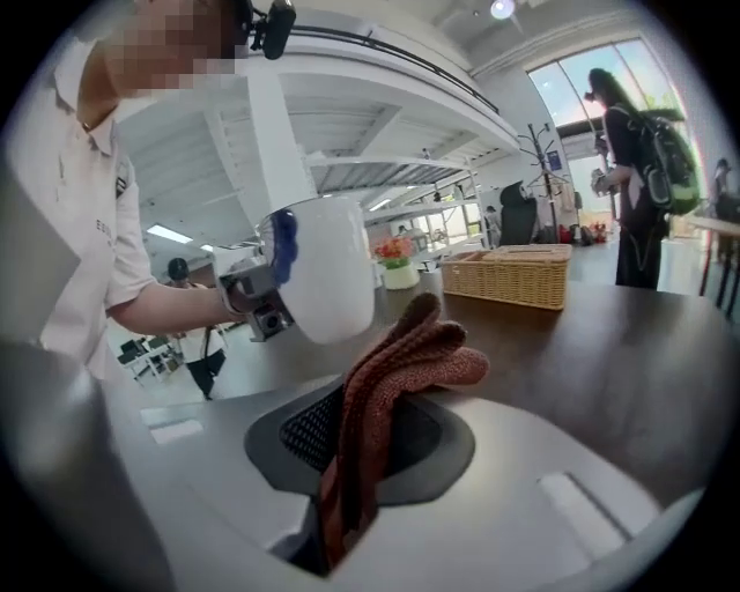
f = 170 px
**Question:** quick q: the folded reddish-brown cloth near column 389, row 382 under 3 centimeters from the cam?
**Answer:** no

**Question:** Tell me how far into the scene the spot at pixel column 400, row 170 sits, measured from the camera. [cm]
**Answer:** 154.4 centimeters or so.

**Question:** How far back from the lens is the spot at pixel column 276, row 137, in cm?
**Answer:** About 75.6 centimeters from the camera.

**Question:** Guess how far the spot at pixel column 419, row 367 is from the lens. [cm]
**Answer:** About 7.2 centimeters.

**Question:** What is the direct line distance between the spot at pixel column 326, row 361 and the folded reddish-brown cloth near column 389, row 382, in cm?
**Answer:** They're about 29.3 centimeters apart.

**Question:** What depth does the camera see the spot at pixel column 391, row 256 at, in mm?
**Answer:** The camera is 583 millimeters from the spot at pixel column 391, row 256.

